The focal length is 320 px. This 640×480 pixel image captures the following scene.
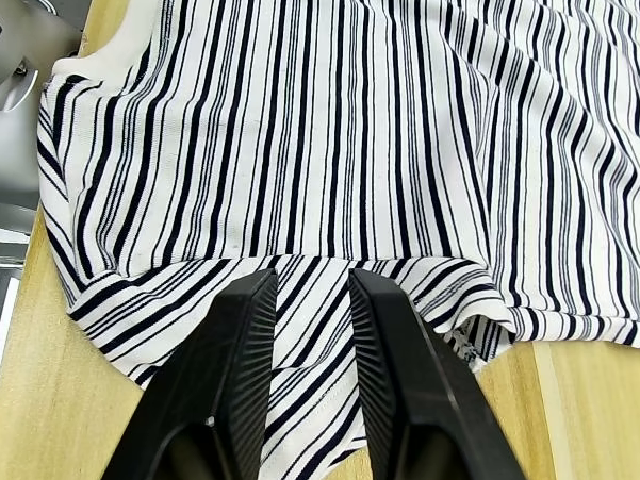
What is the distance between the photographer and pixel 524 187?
0.617ft

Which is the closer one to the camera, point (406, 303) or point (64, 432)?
point (406, 303)

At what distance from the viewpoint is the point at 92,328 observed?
12.8 cm

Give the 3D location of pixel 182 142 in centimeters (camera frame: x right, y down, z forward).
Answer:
(-6.7, -4.8, 16.1)

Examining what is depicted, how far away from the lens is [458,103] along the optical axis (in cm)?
20.2

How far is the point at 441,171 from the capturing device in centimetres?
18.5

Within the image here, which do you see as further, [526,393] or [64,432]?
[526,393]

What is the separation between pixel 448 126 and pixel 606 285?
0.400 feet

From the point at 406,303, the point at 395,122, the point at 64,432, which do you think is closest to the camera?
the point at 406,303

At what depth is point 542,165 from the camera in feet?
0.639

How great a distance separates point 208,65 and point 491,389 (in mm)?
222

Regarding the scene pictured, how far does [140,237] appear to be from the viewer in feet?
0.465

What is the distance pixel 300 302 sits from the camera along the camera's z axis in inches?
5.81

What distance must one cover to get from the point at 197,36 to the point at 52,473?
216 mm

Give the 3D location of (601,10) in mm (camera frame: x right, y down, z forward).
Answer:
(218, -179, 254)

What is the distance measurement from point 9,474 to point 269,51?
0.758 feet

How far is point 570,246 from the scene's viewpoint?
7.02 inches

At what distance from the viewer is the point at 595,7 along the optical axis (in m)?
0.254

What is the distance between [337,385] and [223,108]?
0.149 meters

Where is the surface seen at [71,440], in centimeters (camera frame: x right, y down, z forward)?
(-9.5, 7.7, 11.8)

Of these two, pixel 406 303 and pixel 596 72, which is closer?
pixel 406 303

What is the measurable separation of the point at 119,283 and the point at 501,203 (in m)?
0.193

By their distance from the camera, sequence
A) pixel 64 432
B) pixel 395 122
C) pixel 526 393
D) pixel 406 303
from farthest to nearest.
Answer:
pixel 395 122 > pixel 526 393 > pixel 64 432 > pixel 406 303
